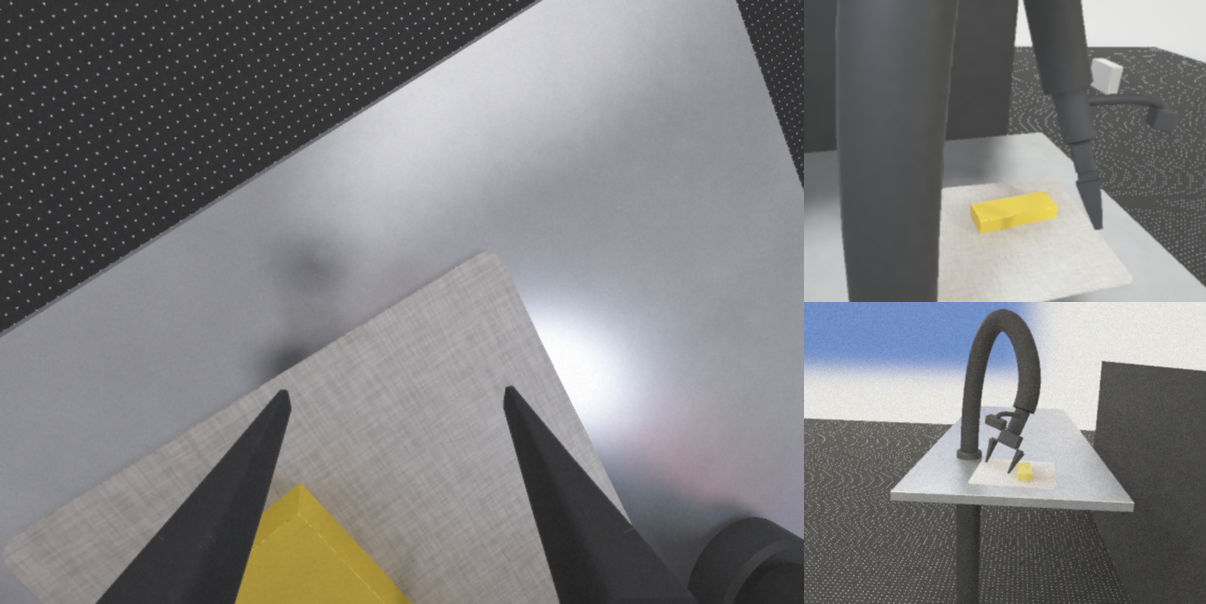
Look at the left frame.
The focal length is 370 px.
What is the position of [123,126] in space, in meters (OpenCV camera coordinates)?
(-0.547, -0.345, 0.732)

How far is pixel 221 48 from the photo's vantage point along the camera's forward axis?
0.75m

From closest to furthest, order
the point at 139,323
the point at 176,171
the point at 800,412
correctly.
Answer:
the point at 139,323
the point at 800,412
the point at 176,171

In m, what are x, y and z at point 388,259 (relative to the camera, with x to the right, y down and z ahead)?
(-0.007, -0.020, 0.174)

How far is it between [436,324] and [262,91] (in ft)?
2.66

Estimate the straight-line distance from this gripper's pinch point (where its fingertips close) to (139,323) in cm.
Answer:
11.2

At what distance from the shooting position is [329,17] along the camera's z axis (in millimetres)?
793

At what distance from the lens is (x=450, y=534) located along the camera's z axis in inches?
7.64

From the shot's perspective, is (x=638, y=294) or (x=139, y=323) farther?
(x=638, y=294)

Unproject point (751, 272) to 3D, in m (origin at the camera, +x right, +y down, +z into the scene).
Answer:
(0.210, -0.018, 0.224)

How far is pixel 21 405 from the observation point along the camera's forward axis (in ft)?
0.48

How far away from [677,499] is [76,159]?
1.02 metres

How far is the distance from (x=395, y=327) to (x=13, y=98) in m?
0.96

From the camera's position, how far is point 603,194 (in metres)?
0.20

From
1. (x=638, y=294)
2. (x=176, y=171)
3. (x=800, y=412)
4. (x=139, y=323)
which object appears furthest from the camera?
(x=176, y=171)

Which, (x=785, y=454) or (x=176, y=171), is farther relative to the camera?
(x=176, y=171)

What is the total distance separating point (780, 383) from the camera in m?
0.24

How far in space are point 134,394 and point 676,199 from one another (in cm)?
28.5

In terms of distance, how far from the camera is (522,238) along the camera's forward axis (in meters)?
0.19

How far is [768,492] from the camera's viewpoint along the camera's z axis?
24.7 centimetres

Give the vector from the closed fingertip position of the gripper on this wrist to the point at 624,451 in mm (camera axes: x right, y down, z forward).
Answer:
(131, 53, 83)

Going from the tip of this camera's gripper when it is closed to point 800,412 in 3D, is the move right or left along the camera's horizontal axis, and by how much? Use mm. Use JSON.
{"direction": "right", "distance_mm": 266}

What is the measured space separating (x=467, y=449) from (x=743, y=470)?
7.69 inches

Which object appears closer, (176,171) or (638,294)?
(638,294)

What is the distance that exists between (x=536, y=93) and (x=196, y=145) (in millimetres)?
790

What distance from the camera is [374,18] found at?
812 mm

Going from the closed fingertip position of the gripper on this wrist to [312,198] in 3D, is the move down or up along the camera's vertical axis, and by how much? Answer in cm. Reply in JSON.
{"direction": "up", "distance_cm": 8.0}
